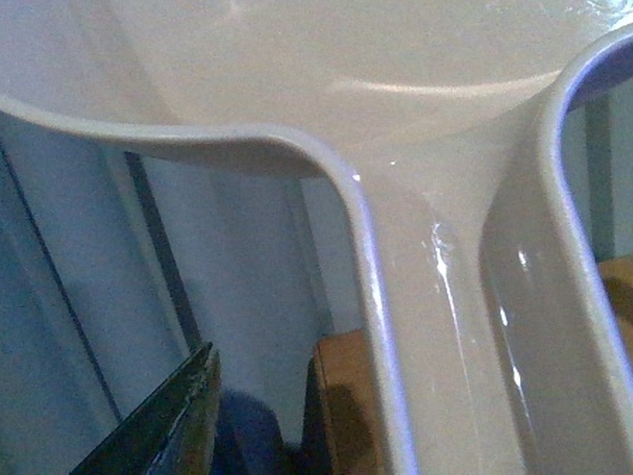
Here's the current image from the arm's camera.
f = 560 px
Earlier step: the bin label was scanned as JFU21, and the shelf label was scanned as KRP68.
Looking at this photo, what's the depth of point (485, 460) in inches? Roughly 3.1 inches.
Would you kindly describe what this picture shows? A glossy, cream-coloured object with curved edges fills much of the view close to the camera, with bluish-grey drapery-like folds, a brown object and a dark shape at the lower left behind it.
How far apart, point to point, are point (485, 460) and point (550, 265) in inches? Close to 1.1 inches.
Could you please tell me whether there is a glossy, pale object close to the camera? Yes, there is.
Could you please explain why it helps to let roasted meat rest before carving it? Resting helps the meat hold on to its juices when it is cut.
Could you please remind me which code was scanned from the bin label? JFU21
